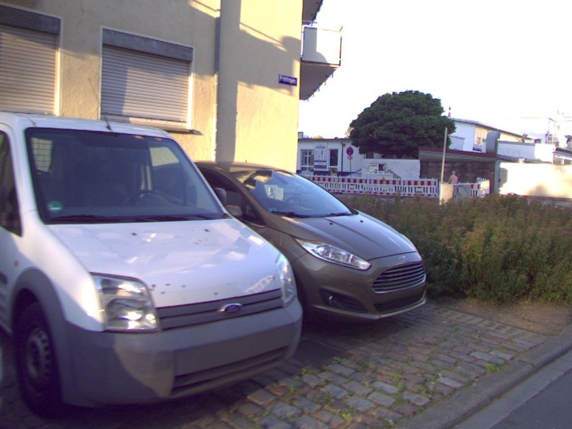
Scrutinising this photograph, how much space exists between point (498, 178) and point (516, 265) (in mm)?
27963

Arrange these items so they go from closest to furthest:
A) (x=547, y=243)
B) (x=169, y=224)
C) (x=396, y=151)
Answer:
1. (x=169, y=224)
2. (x=547, y=243)
3. (x=396, y=151)

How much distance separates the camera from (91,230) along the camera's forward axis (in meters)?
3.02

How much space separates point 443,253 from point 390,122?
3108 centimetres

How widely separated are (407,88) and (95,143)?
3765cm

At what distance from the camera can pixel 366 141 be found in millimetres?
38066

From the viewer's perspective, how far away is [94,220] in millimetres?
3130

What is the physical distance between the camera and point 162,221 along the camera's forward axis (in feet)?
11.4

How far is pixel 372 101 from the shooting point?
126ft

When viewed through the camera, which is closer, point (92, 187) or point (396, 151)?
point (92, 187)

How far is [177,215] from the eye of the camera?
3.62 m

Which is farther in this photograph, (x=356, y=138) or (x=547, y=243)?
(x=356, y=138)

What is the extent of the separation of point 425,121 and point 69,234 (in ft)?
115

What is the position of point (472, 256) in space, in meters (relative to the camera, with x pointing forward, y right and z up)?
(6.42, 2.16, -0.45)

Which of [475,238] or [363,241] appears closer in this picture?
[363,241]

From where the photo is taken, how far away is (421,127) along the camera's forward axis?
118 feet

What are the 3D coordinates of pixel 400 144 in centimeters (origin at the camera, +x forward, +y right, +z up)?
(3732, 792, 479)

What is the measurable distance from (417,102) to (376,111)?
2805mm

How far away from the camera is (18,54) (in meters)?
7.61

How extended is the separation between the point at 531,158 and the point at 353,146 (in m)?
11.9

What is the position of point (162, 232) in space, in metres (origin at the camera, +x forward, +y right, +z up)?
(3.28, -0.80, -0.11)

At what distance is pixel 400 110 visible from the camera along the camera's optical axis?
36.5m

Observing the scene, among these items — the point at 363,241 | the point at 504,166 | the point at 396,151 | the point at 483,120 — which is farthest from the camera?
the point at 483,120
